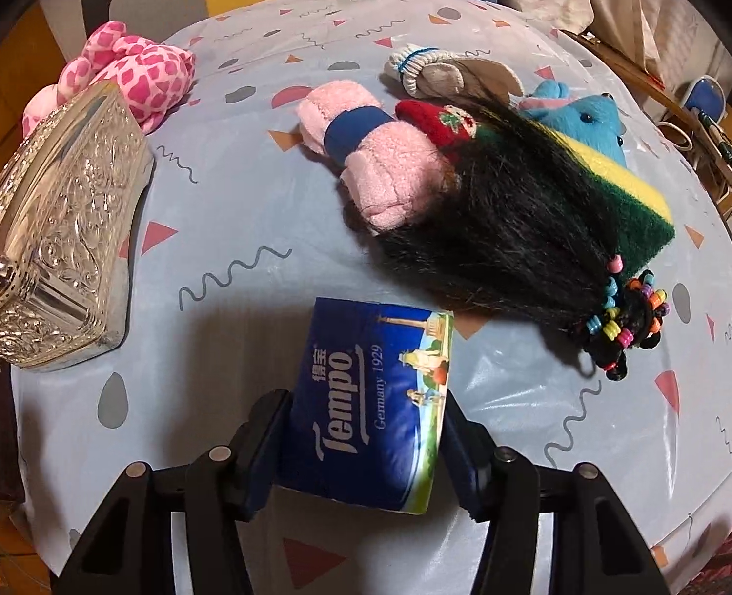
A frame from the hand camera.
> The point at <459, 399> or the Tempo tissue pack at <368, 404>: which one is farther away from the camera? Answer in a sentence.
The point at <459, 399> is deeper.
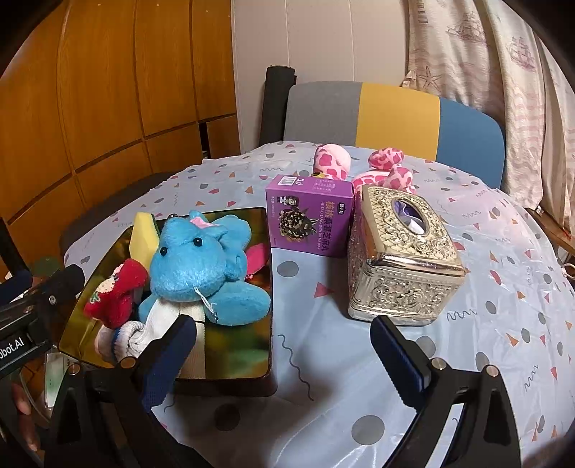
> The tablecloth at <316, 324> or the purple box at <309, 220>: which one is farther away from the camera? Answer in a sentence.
The purple box is deeper.
